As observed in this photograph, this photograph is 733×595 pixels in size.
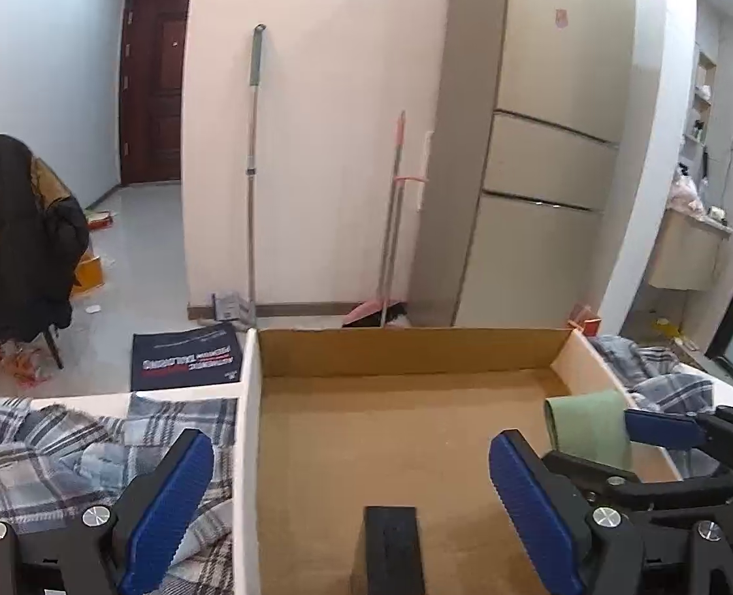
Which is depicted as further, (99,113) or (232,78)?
(99,113)

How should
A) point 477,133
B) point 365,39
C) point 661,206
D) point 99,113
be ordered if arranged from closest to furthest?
point 477,133
point 365,39
point 661,206
point 99,113

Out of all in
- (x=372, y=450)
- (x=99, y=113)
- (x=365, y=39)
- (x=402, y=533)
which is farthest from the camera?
(x=99, y=113)

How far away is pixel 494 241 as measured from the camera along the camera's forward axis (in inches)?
47.60

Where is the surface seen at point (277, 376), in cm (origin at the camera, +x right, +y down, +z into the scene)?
(-5.8, 5.1, 25.4)

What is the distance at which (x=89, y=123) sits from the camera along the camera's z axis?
2599 millimetres

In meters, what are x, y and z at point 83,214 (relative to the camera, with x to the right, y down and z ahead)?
(-0.866, -0.273, 0.999)

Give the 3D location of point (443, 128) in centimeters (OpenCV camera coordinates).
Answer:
(28.5, -61.9, 136.4)

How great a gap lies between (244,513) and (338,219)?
1.47 metres

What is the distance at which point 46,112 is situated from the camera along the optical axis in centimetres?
184.4

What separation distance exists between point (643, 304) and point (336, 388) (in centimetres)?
278.1

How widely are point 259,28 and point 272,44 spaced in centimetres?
8.1

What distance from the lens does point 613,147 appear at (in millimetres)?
1112

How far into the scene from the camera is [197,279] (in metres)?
1.55

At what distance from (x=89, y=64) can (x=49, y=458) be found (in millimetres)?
3709

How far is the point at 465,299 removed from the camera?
4.264 ft

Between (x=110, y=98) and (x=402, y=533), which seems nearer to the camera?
(x=402, y=533)

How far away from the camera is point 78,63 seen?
7.044 feet

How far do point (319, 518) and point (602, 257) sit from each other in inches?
68.16

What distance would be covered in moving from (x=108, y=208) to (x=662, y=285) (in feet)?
12.98

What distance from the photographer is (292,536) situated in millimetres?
165

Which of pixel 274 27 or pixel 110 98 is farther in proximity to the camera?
pixel 110 98

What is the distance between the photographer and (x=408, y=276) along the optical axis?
5.717 feet
